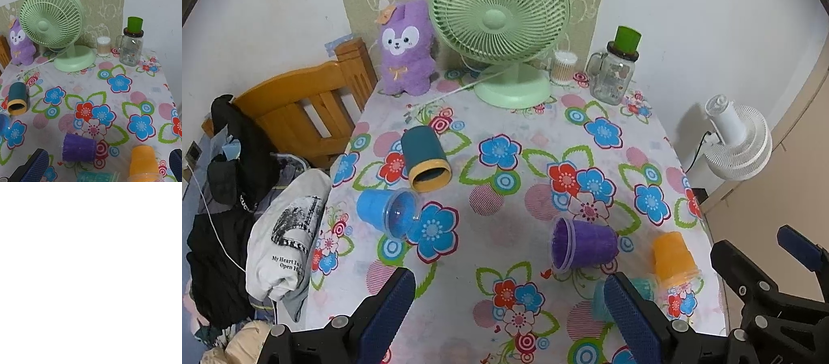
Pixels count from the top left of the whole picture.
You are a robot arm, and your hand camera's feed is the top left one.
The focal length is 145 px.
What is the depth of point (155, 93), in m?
0.467
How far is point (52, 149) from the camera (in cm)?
34.9
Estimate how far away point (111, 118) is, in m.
0.406
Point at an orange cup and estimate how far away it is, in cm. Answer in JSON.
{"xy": [143, 165], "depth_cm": 27.2}
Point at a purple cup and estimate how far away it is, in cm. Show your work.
Pixel: (79, 148)
Endpoints: (62, 147), (96, 150)
Size in pixels = sqrt((96 - 62)^2 + (150 - 147)^2) = 34 px
Actual size ≈ 7.3 cm
Depth = focal length * actual size / size in pixels = 145 * 7.3 / 34 = 31.1 cm
